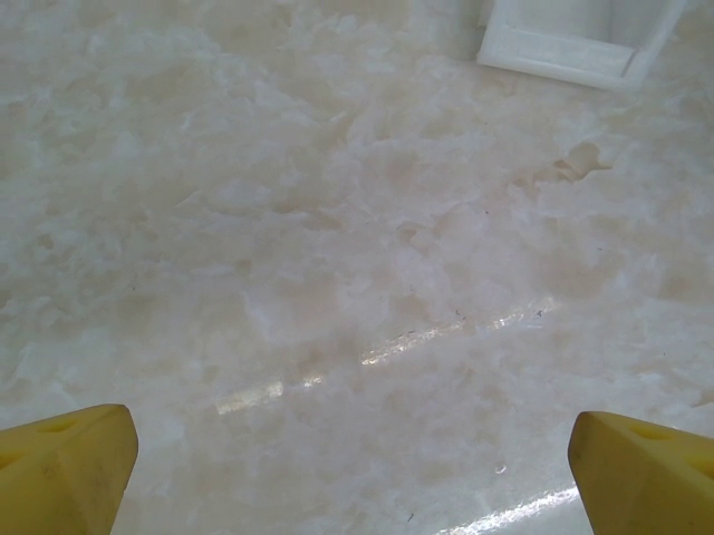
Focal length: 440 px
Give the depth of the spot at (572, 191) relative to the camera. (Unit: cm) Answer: 33.5
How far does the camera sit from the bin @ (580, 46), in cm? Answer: 30.8
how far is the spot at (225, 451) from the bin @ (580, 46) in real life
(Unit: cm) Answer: 37.5
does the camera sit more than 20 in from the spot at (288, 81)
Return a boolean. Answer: false
